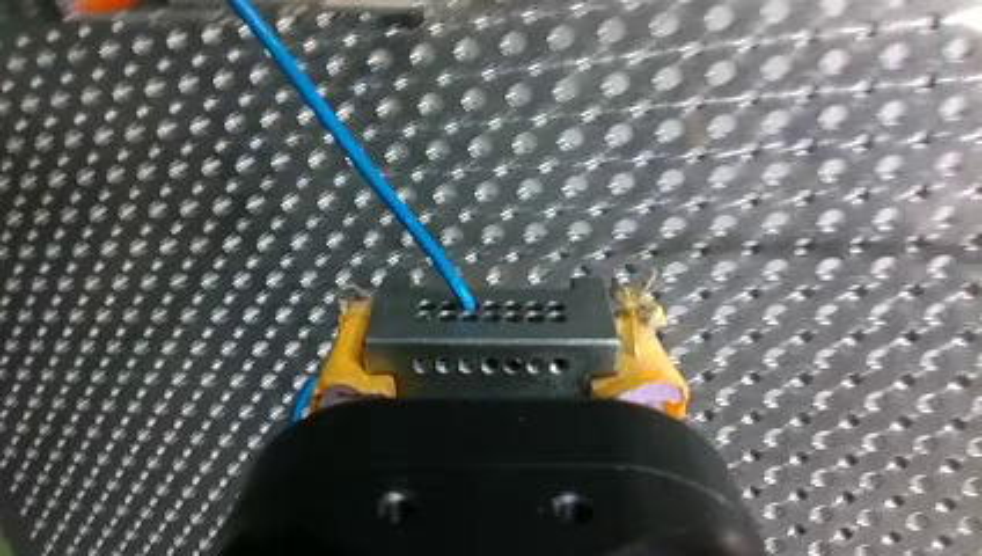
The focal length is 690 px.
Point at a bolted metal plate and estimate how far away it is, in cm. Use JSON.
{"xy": [728, 144], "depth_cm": 27.7}
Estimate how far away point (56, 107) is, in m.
0.360
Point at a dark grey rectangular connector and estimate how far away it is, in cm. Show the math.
Pixel: (526, 346)
Endpoints: (366, 343), (616, 337)
Size in the image = √((616 - 366)² + (343 - 337)²) = 250 px
Real size ≈ 4.3 cm
Depth = focal length × real size / size in the image = 690 × 4.3 / 250 = 11.9 cm
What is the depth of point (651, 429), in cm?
8.4
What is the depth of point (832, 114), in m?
0.263
